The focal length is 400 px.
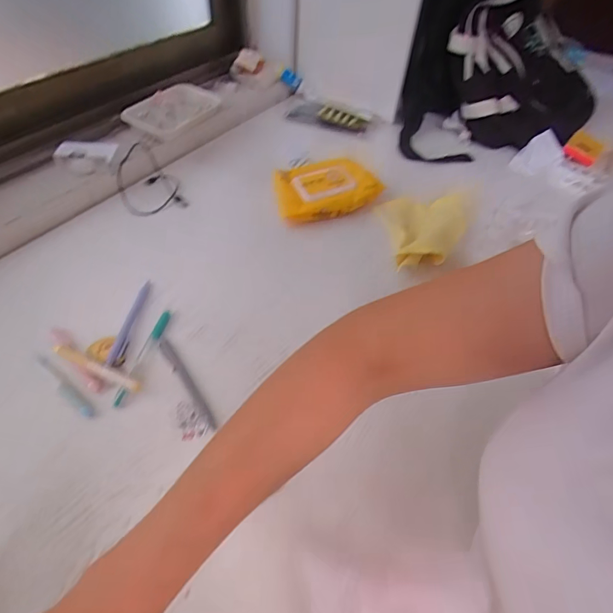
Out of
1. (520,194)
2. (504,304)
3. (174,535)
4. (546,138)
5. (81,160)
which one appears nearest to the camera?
(174,535)

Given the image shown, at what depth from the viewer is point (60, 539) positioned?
0.352 metres

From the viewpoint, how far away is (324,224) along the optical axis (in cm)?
63.5

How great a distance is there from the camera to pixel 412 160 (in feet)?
2.527

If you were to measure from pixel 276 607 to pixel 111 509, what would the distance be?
17.5 centimetres

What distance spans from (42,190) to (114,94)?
10.65 inches

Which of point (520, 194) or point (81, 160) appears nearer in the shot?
point (81, 160)

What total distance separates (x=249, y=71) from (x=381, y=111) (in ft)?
1.275

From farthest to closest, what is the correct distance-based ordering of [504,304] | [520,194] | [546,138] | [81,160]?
[546,138] → [520,194] → [81,160] → [504,304]

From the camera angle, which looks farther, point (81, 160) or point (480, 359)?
point (81, 160)

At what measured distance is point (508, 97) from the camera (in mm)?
769

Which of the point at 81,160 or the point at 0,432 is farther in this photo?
the point at 81,160

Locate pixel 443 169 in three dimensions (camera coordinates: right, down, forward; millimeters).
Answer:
(259, -259, 757)

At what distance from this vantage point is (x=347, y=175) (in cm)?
65.7

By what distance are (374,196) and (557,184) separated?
36.7cm

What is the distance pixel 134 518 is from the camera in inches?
14.28

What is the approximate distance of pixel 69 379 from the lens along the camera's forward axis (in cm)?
43.9

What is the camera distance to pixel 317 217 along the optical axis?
632mm

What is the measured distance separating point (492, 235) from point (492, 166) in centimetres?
20.5

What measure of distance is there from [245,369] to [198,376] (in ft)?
0.174

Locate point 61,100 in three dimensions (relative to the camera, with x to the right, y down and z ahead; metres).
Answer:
(-0.409, -0.343, 0.665)

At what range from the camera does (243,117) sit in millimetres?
893

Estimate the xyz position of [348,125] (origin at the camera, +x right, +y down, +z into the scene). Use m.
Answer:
(0.088, -0.375, 0.826)
